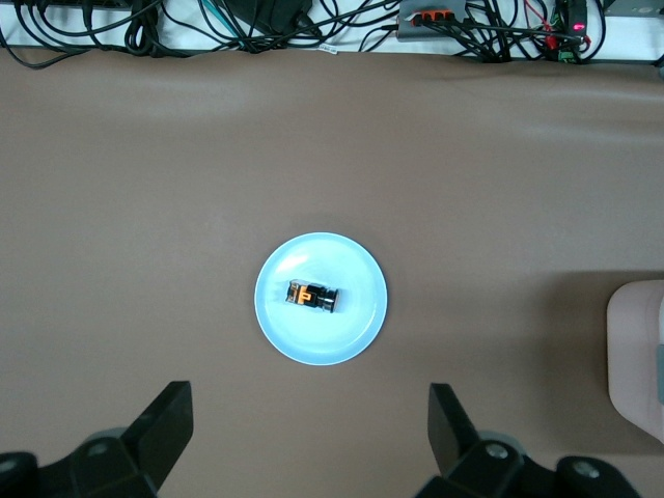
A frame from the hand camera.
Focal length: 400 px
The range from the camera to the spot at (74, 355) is 23.0 inches.
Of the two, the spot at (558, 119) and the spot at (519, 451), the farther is the spot at (558, 119).
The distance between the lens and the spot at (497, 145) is 23.1 inches.
